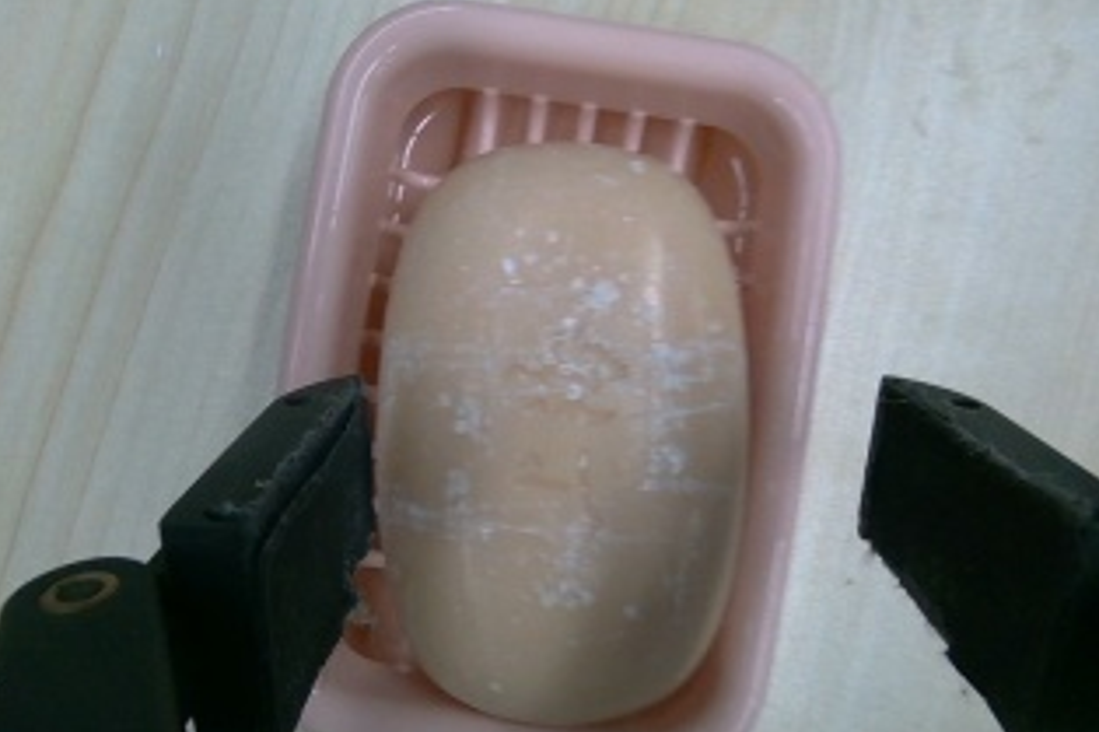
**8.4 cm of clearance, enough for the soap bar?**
Yes.

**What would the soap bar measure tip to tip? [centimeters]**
About 8.9 cm.

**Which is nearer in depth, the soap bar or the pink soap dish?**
The soap bar.

